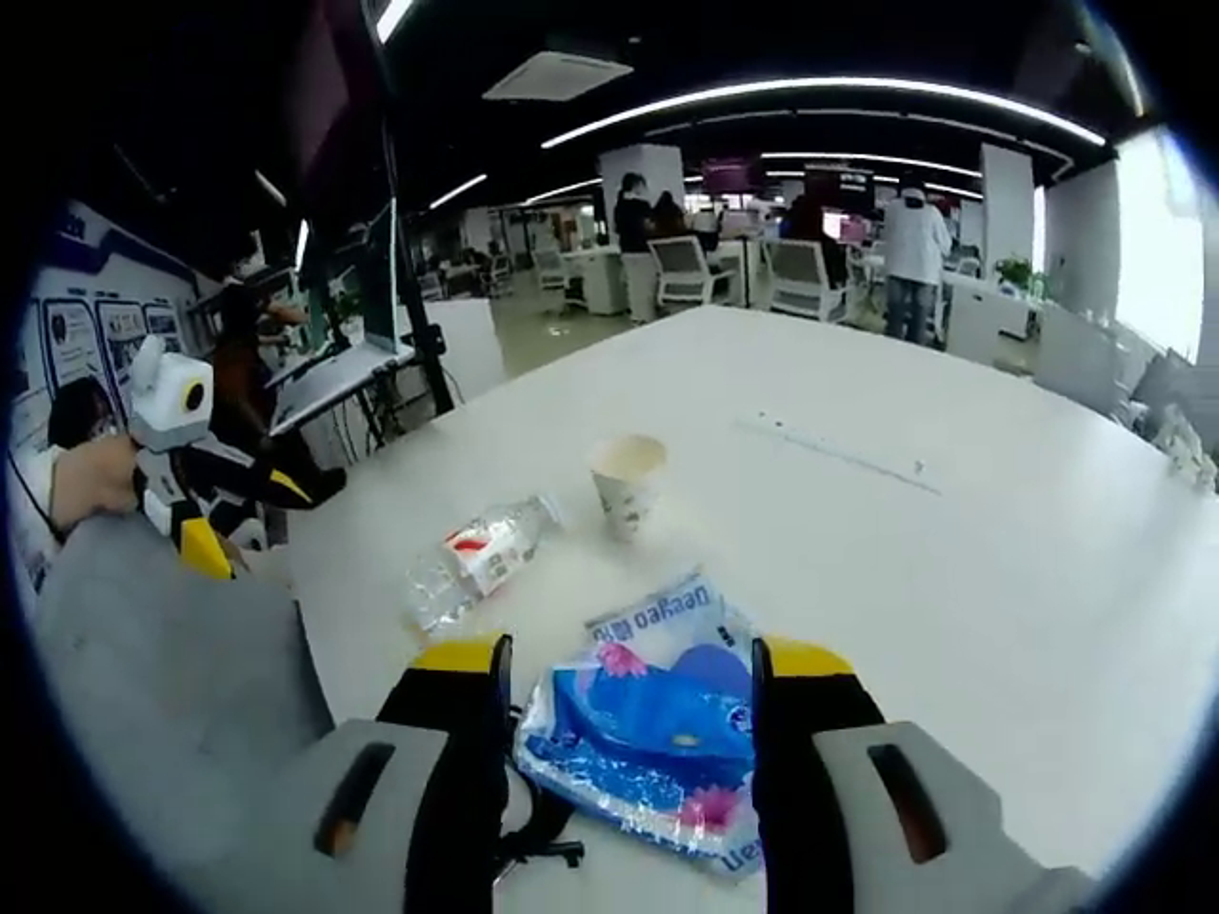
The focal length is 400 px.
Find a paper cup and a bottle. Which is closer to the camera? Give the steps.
Paper cup: pixel (629, 461), depth ~ 37.1 cm
Bottle: pixel (463, 570), depth ~ 29.6 cm
Comparison: 29.6 < 37.1
Closer to the camera: bottle
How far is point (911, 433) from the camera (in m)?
0.461
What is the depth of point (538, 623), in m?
0.302
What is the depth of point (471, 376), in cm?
207.1
